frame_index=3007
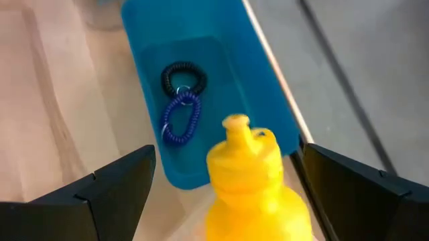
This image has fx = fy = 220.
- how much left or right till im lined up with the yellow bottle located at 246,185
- Right by 8 mm.
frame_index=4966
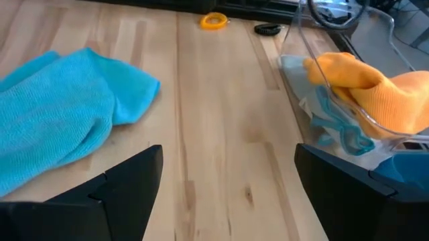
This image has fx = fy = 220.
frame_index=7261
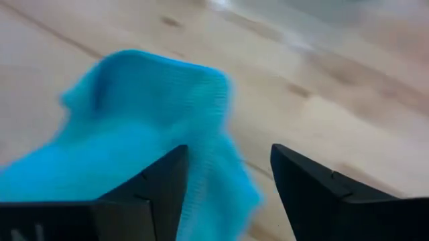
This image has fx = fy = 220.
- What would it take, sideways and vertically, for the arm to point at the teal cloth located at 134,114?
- Left by 63 mm / up by 7 mm.
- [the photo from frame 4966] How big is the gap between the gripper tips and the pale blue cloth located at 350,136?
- 200 mm.
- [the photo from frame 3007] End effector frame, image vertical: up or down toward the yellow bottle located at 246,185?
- Down.
